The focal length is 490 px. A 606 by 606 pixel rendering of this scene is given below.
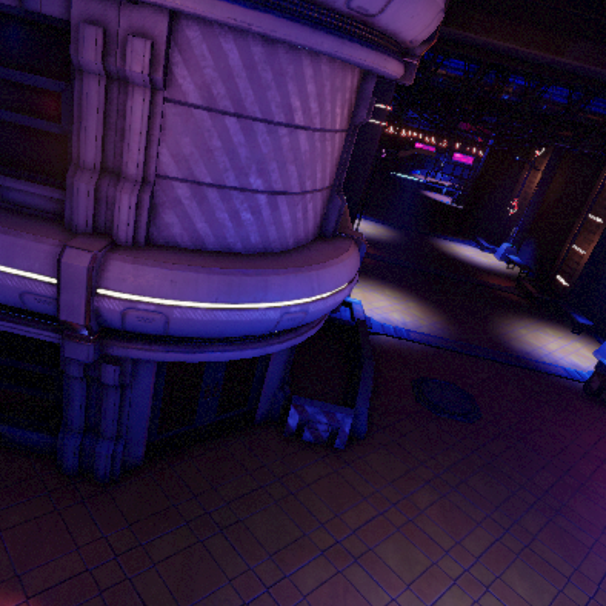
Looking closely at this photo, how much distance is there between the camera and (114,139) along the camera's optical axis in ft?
21.9

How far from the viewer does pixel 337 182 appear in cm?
950

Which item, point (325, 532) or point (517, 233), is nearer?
point (325, 532)

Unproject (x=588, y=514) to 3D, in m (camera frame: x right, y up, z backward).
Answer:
(6.66, -5.00, -11.64)

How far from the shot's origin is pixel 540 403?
52.8ft

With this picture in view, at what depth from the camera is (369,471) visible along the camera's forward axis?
11.0 meters

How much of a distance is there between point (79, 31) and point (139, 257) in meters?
2.77

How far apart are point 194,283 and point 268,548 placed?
4.99m

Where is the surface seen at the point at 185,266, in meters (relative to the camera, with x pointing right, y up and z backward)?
(-1.67, 0.49, -6.89)

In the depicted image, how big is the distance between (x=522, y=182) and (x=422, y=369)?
23.0m

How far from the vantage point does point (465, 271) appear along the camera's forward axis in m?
28.2

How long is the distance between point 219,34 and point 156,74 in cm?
96

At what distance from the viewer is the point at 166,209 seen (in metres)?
7.16

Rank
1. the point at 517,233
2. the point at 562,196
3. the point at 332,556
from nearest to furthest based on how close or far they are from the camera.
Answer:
1. the point at 332,556
2. the point at 562,196
3. the point at 517,233

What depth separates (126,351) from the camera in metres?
7.33

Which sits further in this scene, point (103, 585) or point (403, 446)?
point (403, 446)

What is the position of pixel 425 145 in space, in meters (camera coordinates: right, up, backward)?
(14.77, 19.09, -62.18)

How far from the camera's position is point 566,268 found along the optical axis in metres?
26.6

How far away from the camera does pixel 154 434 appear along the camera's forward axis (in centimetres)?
942

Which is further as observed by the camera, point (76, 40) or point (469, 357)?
point (469, 357)

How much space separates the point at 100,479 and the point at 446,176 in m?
62.1

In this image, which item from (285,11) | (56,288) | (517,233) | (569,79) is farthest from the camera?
(517,233)

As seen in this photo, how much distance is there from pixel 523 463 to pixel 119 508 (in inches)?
394
